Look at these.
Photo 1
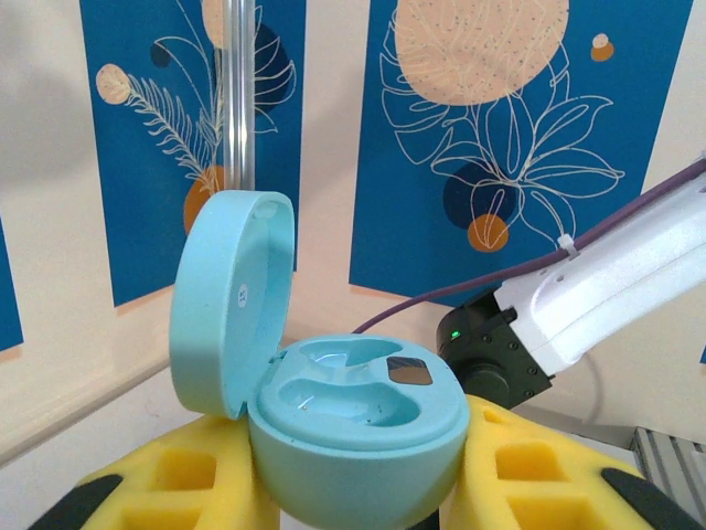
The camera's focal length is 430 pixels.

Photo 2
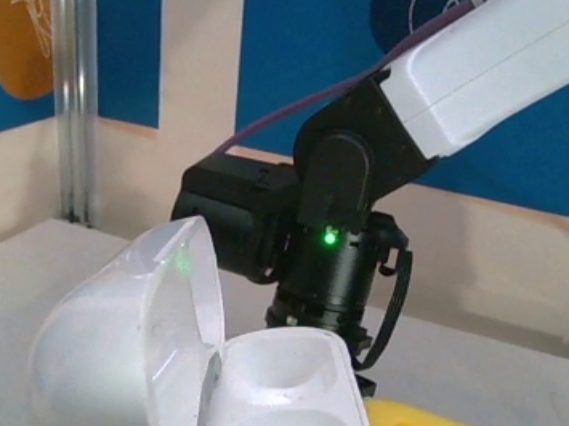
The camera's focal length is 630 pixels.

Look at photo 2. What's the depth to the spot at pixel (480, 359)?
About 24.7 inches.

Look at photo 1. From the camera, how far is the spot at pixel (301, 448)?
Approximately 2.5 inches.

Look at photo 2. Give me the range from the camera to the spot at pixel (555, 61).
It's about 11.7 inches away.

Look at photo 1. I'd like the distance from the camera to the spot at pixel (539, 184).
24.8 inches.

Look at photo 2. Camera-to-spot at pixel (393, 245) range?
The camera is 14.6 inches from the spot at pixel (393, 245).

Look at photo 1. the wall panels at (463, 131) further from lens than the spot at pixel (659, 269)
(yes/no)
yes

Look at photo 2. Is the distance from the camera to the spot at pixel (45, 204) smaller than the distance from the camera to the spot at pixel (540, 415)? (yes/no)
no

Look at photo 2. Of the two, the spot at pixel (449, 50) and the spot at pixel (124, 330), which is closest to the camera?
That would be the spot at pixel (124, 330).

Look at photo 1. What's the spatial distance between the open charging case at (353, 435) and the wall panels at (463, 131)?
Roughly 25.8 inches in a straight line.

